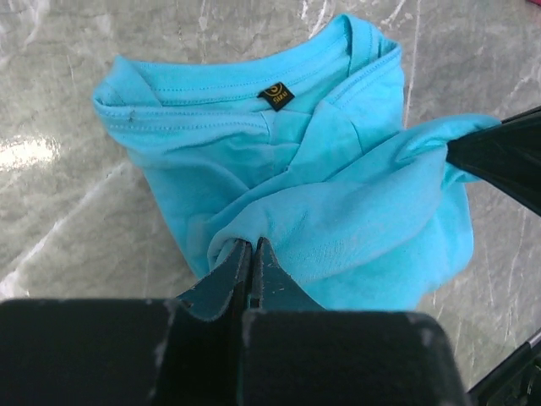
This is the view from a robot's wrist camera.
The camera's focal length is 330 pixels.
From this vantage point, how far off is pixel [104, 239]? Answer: Depth: 17.7 centimeters.
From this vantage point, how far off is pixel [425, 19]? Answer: Depth: 28.4 centimeters.
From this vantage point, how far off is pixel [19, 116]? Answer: Depth: 15.6 centimeters.
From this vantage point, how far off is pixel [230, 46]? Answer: Depth: 20.3 centimeters.
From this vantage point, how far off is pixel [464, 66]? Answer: Depth: 31.5 centimeters.
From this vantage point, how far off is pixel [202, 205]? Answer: Depth: 19.0 centimeters.
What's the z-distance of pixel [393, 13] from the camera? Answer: 26.6 centimeters or so.
